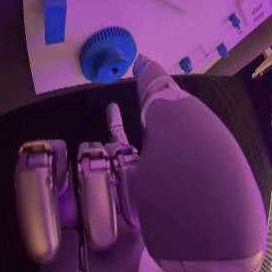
Operator: Let me know the depth of the gear located at x=108, y=55. Answer in mm. Answer in a sentence.
Robot: Its depth is about 115 mm.
Operator: Do you think the spot at x=224, y=37 or the spot at x=67, y=29 is closer to the camera? Answer in a sentence.
Robot: That's the spot at x=67, y=29.
Operator: Estimate the distance between the camera and the spot at x=175, y=16. Answer in mm. Tell me briefly.
Robot: About 118 mm.
Operator: From this vantage point, how far off is the spot at x=250, y=21, in mm? Answer in a sentence.
Robot: I'd say 152 mm.
Operator: Estimate how far from the lens the spot at x=118, y=42 is. Answer in mm. Tell me briefly.
Robot: Roughly 114 mm.
Operator: Could you estimate how far the spot at x=179, y=46 is from the camera, in mm? Answer in a sentence.
Robot: It's 177 mm away.
Operator: Judging from the image, how far is the gear located at x=108, y=55 from the spot at x=118, y=42, in mm? Answer in a sentence.
Robot: They're about 14 mm apart.
